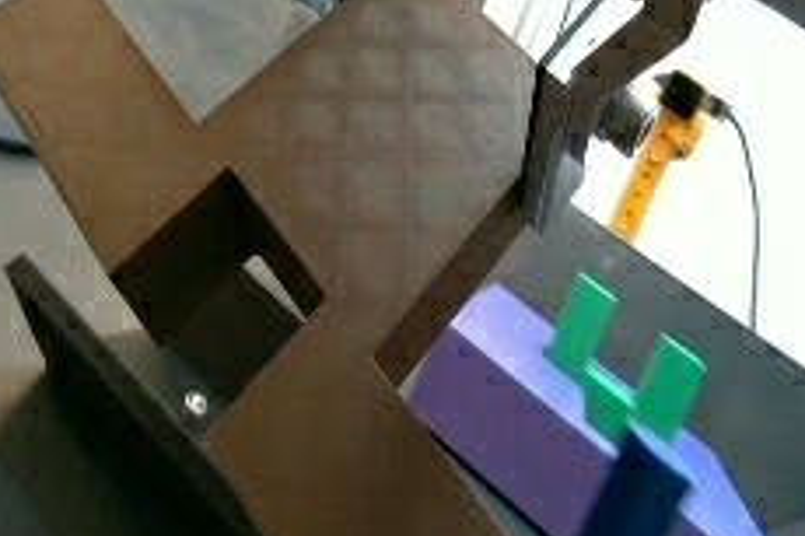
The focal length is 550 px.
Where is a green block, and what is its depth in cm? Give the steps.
Position in the image: (586, 313)
Opposite edges: (558, 319), (600, 336)
Span in pixels = sqrt((600 - 558)^2 + (336 - 319)^2) = 45 px
Real span: about 3.2 cm
Distance = focal length * real span / span in pixels = 550 * 3.2 / 45 = 39.1 cm
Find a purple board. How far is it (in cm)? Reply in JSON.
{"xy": [488, 390], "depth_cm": 33.2}
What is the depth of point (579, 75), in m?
0.149
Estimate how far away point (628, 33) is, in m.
0.145
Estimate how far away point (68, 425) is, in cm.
18.9
